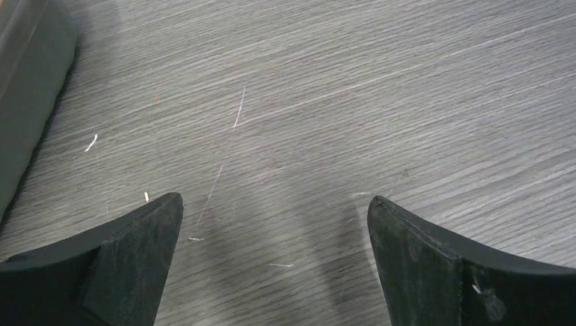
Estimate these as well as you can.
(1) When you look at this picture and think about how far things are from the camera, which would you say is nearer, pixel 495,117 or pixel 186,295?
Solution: pixel 186,295
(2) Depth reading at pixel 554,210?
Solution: 171 mm
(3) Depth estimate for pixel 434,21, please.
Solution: 213 mm
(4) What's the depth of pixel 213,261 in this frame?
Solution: 166 mm
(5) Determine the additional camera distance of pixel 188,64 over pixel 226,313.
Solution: 48 mm
